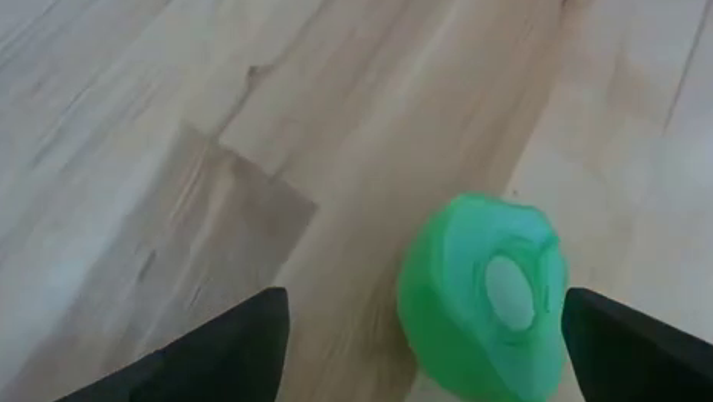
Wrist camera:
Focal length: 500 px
<question>For my depth test, please say which of the green fruit slice located at <486, 303> and the spot at <118, 0> is the farther object.</question>
<answer>The spot at <118, 0>.</answer>
<question>Is the spot at <223, 227> or the spot at <480, 83> the nearer one?</question>
<answer>The spot at <223, 227>.</answer>
<question>camera-to-spot at <499, 28> minus camera-to-spot at <140, 8>? Round it.</question>
<answer>3 centimeters.</answer>
<question>Give an estimate of the distance between the spot at <118, 0> and the green fruit slice located at <486, 303>. Round it.</question>
<answer>13 centimeters.</answer>
<question>please estimate depth for the spot at <236, 128>
Round it.</question>
<answer>14 centimeters.</answer>
